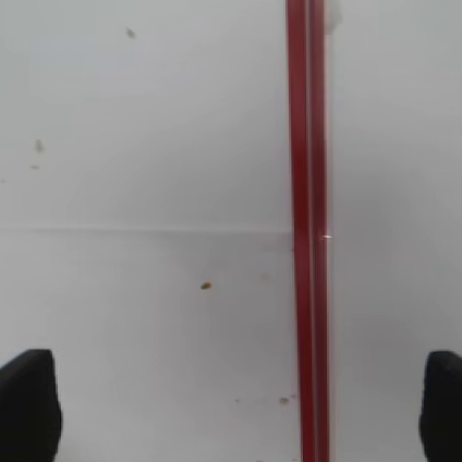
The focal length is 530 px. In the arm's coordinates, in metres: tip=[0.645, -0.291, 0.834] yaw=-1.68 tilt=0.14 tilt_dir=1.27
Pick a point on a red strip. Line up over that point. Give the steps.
Red strip: pixel (305, 309)
Where the gripper would land: (265, 281)
Offset right in the image ≈ 0.013 m
Offset up in the image ≈ -0.011 m
Image right, in the arm's axes = (cos(yaw), sin(yaw)) = (cos(-1.68), sin(-1.68)) = (-0.109, -0.994)
Image up, in the arm's axes = (-sin(yaw), cos(yaw)) = (0.994, -0.109)
Move = offset right × image right + offset up × image up = 0.013 × (-0.109, -0.994) + (-0.011) × (0.994, -0.109) = (-0.012, -0.012) m
Target = tip + move = (0.645, -0.291) + (-0.012, -0.012) = (0.633, -0.303) m
Distance to move = √((-0.012)² + (-0.012)²) = 0.017 m
Lined up before moving (within 0.02 m)? 0.017 < 0.02, so yes
